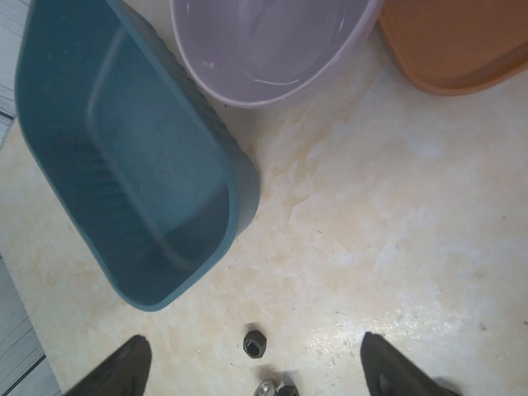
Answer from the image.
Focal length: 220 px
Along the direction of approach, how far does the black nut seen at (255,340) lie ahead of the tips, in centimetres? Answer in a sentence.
Along where the gripper points, the separation between its tips and the black nut seen at (255,340) is 7.9 centimetres.
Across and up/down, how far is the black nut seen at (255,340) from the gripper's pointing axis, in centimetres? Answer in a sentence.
The alignment correction needed for the black nut seen at (255,340) in the gripper's frame is 0.2 centimetres left and 11.2 centimetres down.
